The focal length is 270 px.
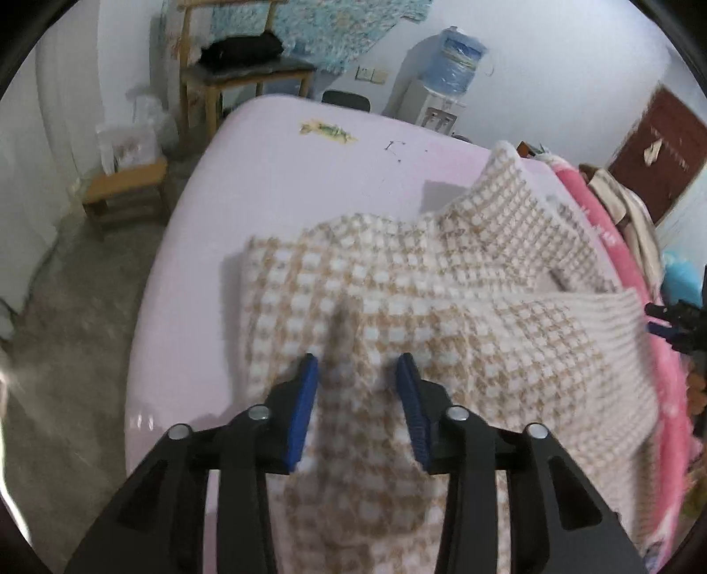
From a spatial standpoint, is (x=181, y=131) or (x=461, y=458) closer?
(x=461, y=458)

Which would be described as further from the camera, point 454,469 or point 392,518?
point 392,518

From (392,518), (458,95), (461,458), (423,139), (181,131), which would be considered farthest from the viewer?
(458,95)

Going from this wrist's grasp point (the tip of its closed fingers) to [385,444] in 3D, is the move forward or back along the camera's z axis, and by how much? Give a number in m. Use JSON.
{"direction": "back", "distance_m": 0.026}

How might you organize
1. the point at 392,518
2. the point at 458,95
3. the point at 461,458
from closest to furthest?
1. the point at 461,458
2. the point at 392,518
3. the point at 458,95

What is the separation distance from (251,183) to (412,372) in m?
0.184

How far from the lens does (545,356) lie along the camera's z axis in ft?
0.440

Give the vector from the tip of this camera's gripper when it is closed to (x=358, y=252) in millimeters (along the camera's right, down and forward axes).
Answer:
(3, -61, 28)

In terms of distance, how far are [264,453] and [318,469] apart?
2.00 inches

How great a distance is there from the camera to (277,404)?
0.085m

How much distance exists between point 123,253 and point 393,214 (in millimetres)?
843

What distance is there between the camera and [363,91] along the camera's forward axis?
122.0 centimetres

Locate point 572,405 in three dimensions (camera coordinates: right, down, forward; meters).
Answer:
(0.135, 0.066, 0.118)

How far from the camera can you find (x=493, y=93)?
1083 millimetres

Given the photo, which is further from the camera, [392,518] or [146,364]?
[146,364]

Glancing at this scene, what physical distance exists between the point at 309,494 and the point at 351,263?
4.58 inches

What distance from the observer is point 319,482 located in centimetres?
10.0

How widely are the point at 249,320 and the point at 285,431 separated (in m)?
0.062

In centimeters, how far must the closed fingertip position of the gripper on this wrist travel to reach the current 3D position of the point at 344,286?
4.1

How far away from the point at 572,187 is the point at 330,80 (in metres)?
1.316

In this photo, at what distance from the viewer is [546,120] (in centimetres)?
119.0

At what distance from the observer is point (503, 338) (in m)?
0.137

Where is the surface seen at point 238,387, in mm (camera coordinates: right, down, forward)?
(-56, 43, 119)

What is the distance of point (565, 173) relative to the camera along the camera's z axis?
41.5 cm

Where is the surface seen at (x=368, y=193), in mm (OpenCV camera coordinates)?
(13, -89, 220)

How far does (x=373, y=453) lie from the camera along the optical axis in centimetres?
10.4

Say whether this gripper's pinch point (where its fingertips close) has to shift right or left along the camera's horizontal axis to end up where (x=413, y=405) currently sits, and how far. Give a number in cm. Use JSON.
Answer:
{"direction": "right", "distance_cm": 2.2}
